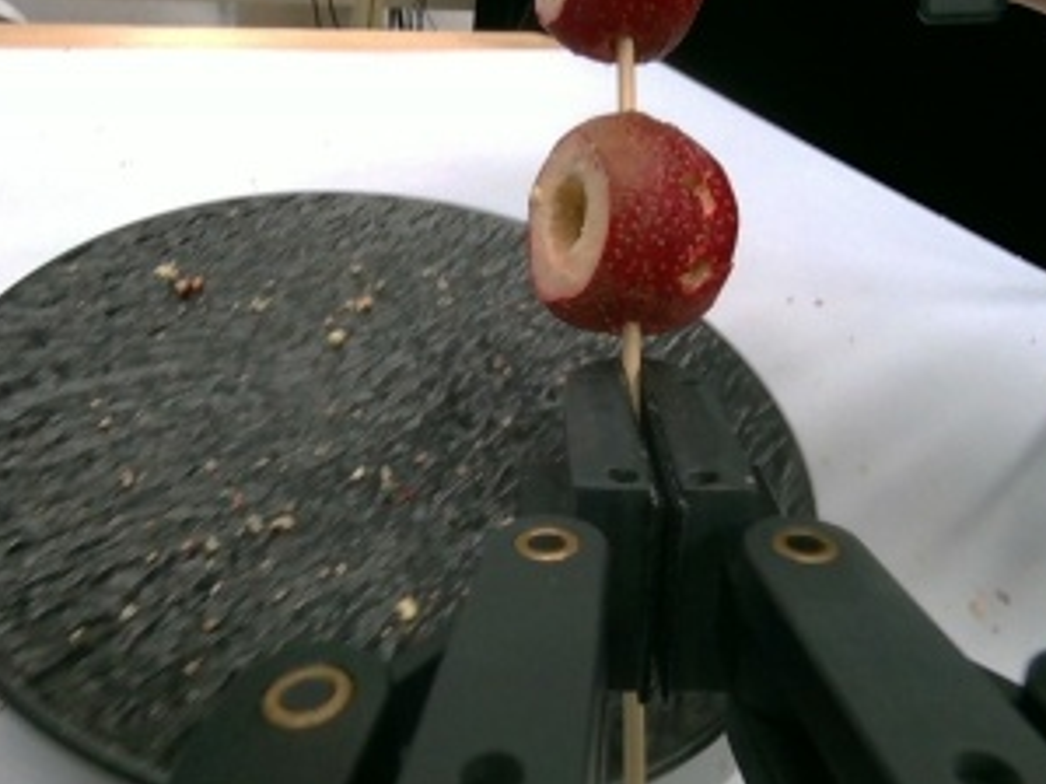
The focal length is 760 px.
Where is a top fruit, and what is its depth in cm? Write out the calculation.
Position in the image: (606, 1)
Edge pixels: (536, 12), (694, 12)
Size in pixels = 694 − 536 = 158 px
Actual size ≈ 2.3 cm
Distance from the camera = focal length × actual size / size in pixels = 760 × 2.3 / 158 = 11.1 cm
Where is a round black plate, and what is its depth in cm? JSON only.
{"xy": [236, 418], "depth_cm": 18.8}
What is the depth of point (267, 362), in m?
0.207
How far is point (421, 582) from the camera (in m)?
0.165
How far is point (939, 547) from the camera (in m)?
0.229
